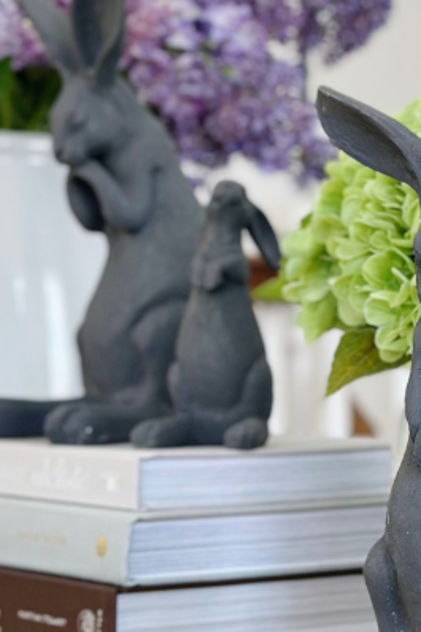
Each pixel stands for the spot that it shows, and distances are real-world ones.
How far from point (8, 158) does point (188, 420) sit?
0.36m

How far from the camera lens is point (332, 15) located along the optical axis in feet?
3.92

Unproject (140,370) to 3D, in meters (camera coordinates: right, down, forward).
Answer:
(-0.04, 0.03, 0.95)

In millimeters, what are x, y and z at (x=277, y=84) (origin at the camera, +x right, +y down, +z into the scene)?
(52, -182, 1158)

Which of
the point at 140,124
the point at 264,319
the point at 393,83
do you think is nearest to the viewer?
the point at 140,124

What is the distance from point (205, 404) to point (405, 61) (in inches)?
117

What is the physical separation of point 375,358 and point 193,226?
0.17m

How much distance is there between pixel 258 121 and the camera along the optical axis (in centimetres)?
116

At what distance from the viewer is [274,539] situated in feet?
2.79

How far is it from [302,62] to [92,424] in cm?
42

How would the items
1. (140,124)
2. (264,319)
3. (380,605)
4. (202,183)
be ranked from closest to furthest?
(380,605)
(140,124)
(202,183)
(264,319)

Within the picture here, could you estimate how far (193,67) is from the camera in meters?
1.14

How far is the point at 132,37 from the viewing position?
1.13 m

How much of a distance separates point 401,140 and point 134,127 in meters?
0.36

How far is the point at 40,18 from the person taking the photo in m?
0.96

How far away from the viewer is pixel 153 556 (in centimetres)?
81

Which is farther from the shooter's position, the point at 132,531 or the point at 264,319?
the point at 264,319

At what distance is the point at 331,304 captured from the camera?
2.84 ft

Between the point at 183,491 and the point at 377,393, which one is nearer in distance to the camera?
the point at 183,491

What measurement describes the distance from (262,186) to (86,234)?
2213mm

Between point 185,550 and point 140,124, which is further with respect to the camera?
point 140,124

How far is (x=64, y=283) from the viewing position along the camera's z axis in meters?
1.17

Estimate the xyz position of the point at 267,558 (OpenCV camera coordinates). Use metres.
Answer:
(0.03, 0.14, 0.85)
